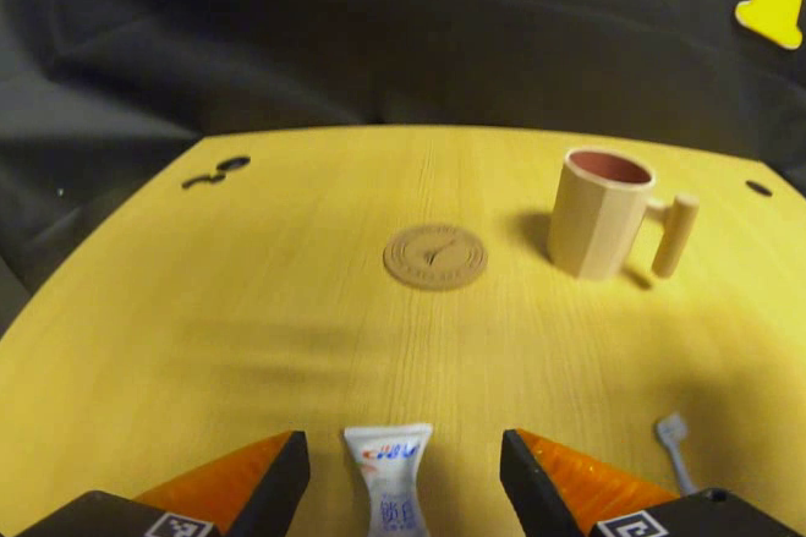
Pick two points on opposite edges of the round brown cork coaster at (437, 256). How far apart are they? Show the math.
Actual size ≈ 9.7 cm
Edges: (382, 257), (487, 257)
Size in pixels = 487 − 382 = 105 px
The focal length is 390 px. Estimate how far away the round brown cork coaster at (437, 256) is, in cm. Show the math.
Depth = focal length × actual size / size in pixels = 390 × 9.7 / 105 = 36.0 cm
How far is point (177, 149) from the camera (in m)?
0.626
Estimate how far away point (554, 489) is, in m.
0.094
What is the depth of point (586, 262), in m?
0.319
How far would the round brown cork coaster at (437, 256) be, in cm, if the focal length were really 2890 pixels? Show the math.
Depth = focal length × actual size / size in pixels = 2890 × 9.7 / 105 = 267.0 cm
